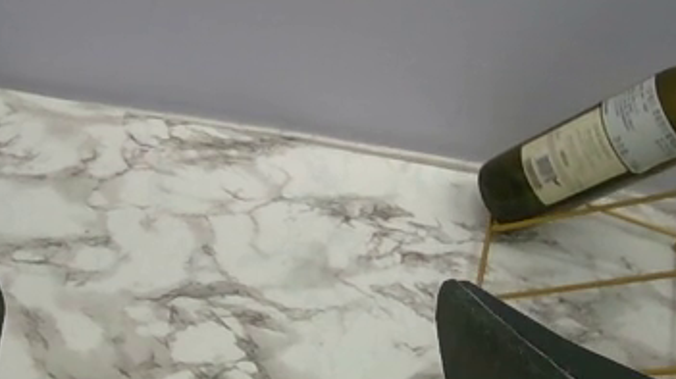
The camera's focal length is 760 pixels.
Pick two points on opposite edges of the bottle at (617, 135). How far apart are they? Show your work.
Actual size ≈ 6.7 cm
Opposite edges: (604, 103), (635, 177)
Size in the image = sqrt((635 - 604)^2 + (177 - 103)^2) = 80 px
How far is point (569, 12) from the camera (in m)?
0.652
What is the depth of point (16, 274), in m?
0.634
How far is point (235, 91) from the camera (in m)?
0.758
